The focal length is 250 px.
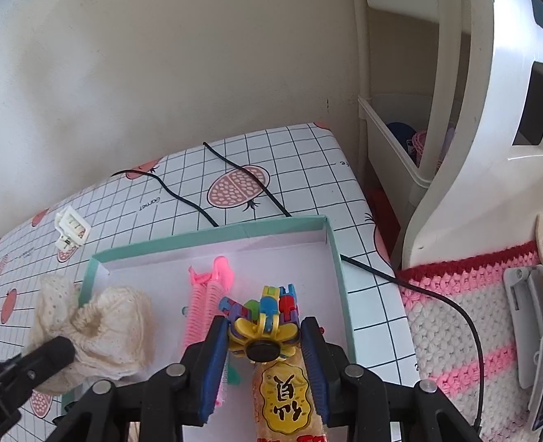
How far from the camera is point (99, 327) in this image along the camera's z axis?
12.2 cm

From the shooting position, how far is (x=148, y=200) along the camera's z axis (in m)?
0.293

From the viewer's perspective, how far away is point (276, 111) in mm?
395

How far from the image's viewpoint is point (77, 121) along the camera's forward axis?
1.109ft

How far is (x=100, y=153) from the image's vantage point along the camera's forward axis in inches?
15.79

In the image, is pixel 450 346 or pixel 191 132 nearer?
pixel 450 346

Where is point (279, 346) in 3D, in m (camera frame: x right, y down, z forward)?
(0.004, 0.059, 0.109)

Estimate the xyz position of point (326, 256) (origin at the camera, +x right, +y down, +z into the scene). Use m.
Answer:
(0.043, 0.027, 0.193)

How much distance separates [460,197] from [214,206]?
0.729 feet

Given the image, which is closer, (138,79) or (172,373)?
(172,373)

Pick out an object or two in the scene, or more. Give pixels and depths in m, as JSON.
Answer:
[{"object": "pink hair roller", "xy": [208, 295], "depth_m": 0.154}, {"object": "yellow snack packet", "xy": [289, 411], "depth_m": 0.108}, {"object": "scrunchie", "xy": [110, 328], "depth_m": 0.123}, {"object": "pink crochet mat", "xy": [457, 320], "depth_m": 0.149}]

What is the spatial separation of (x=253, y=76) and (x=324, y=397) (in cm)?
40.1

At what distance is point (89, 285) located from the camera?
7.72 inches

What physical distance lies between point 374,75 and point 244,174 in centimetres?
25.9

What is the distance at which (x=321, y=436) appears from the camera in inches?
3.78

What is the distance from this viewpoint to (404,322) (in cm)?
15.5

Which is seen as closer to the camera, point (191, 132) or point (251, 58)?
point (251, 58)

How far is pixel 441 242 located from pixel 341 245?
8.4cm
